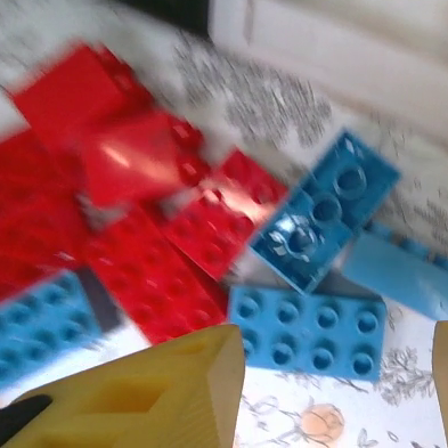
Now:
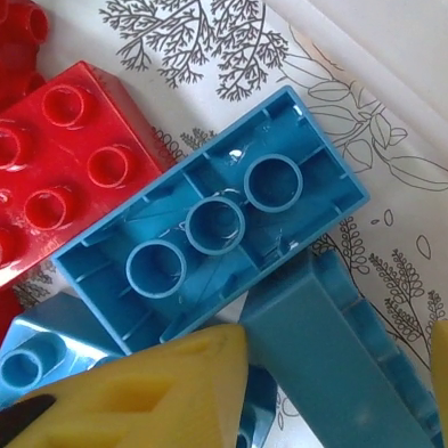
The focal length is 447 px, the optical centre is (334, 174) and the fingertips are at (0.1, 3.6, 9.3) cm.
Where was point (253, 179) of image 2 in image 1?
[339, 184]
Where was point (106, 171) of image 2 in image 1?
[260, 200]
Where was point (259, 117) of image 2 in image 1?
[333, 151]
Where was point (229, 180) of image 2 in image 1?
[324, 188]
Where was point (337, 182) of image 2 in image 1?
[383, 173]
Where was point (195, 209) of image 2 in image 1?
[314, 207]
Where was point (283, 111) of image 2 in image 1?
[343, 143]
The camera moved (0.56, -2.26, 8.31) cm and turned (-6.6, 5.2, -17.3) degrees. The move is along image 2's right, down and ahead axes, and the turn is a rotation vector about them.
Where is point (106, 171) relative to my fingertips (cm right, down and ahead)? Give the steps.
Match in image 1: (260, 200)
Lens distortion: small
Corrected for the turn = (260, 200) rotated by (6.6, -5.2, 17.3) degrees = (221, 119)
Parallax in x = 221 - 106 = 115 px
Pixels from centre = 221 - 334 = -113 px
Depth = (focal length × move right - pixels from centre × move ahead) / parallax = (447 × 0.56 - (-113) × 8.31) / 115 = (250.32 - (-939.03)) / 115 = 1189.35 / 115 = 10.3 cm
Right of the camera = (x - centre x) × depth / focal length = (106 - 334) × 10.3 / 447 = -5.3 cm
Down from the camera = (y - centre y) × depth / focal length = (171 - 174) × 10.3 / 447 = -0.1 cm
Offset = (right, down, depth) - fingertips = (-5.3, -0.1, 10.3) - (0.1, 3.6, 9.3) = (-5.4, -3.7, 1.0) cm
Between the fingers? no
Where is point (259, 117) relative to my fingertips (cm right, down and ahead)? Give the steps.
Match in image 1: (333, 151)
Lens distortion: small
Corrected for the turn = (333, 151) rotated by (6.6, -5.2, 17.3) degrees = (307, 94)
Parallax in x = 307 - 259 = 48 px
Pixels from centre = 307 - 334 = -27 px
Depth = (focal length × move right - pixels from centre × move ahead) / parallax = (447 × 0.56 - (-27) × 8.31) / 48 = (250.32 - (-224.37)) / 48 = 474.69 / 48 = 9.9 cm
Right of the camera = (x - centre x) × depth / focal length = (259 - 334) × 9.9 / 447 = -1.7 cm
Down from the camera = (y - centre y) × depth / focal length = (117 - 174) × 9.9 / 447 = -1.3 cm
Offset = (right, down, depth) - fingertips = (-1.7, -1.3, 9.9) - (0.1, 3.6, 9.3) = (-1.8, -4.9, 0.6) cm
Between the fingers? no
